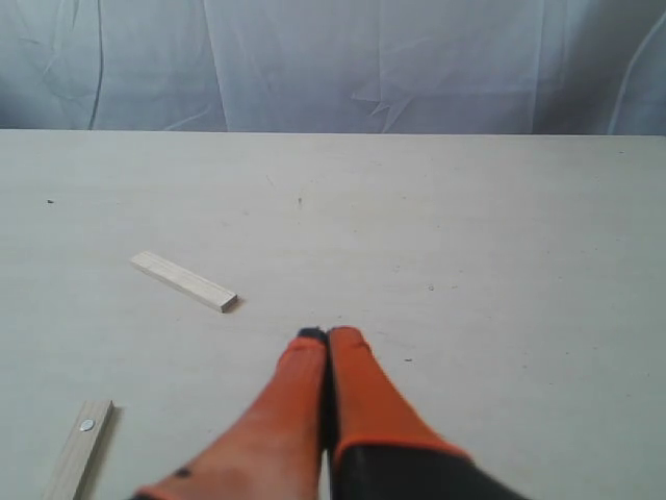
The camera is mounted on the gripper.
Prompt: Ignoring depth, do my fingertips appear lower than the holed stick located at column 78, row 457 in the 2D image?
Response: No.

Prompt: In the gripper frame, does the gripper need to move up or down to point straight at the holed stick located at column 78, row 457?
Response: Shift down.

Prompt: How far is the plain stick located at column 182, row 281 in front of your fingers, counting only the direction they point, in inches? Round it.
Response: 11 inches forward.

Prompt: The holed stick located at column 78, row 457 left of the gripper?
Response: yes

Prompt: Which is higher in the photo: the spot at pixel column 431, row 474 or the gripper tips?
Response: The gripper tips are higher in the photo.

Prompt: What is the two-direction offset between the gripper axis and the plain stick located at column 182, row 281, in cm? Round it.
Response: Move 12 centimetres to the left and 11 centimetres down.

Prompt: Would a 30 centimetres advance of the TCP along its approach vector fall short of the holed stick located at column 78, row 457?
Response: no

